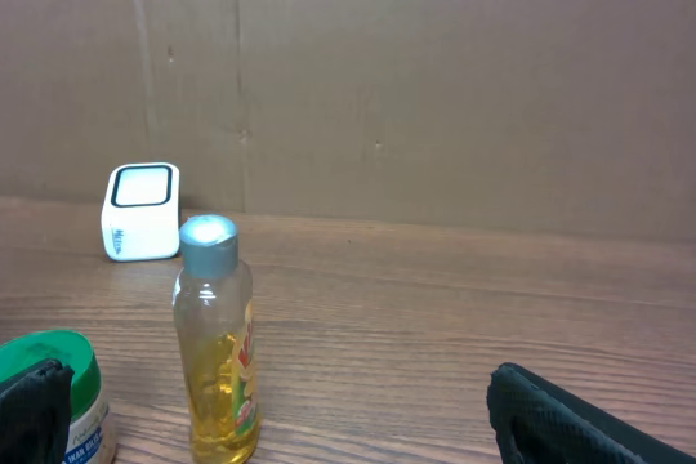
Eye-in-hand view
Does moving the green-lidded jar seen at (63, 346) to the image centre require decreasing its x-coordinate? No.
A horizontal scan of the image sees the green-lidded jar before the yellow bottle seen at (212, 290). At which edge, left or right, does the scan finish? Right.
